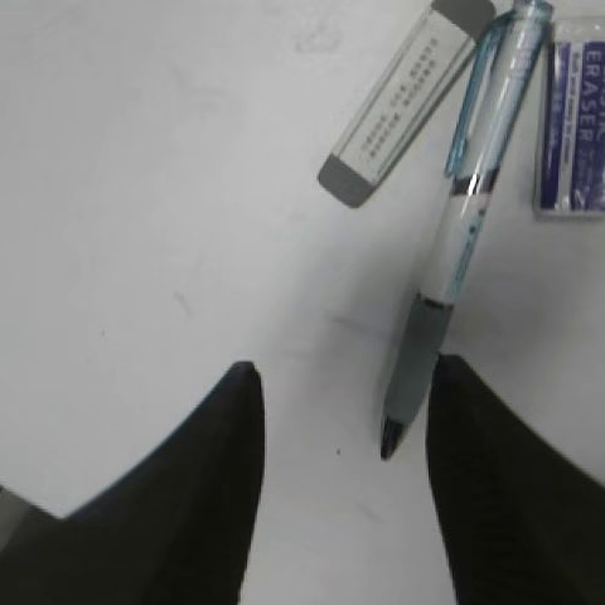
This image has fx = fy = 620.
side-to-side offset of the pen from fingertips
I need it in m. Reply in plain English. Answer: I need to move sideways to line up with the pen, and the move is 0.04 meters right.
side-to-side offset of the blue eraser near column 586, row 120 from fingertips
I need it in m. Reply in plain English. Answer: I need to move sideways to line up with the blue eraser near column 586, row 120, and the move is 0.06 meters right.
From the fingertips, how would one move along the gripper's axes to arrive at the grey-white eraser near column 400, row 106 in m? Reply in plain English. Answer: Expressed in the hand's own frame, the displacement to the grey-white eraser near column 400, row 106 is 0.02 meters right, 0.05 meters up and 0.07 meters forward.
Tell me whether the blue eraser near column 586, row 120 is above or below the gripper axis in the wrist view, and how far. I need it in m. Reply in plain English. Answer: In the eye-in-hand camera, the up/down gap between the gripper's aim and the blue eraser near column 586, row 120 is 0.04 meters up.
Depth estimate for the pen, please. I need it in m. Reply in plain English. Answer: The pen sits 0.18 meters from the camera.
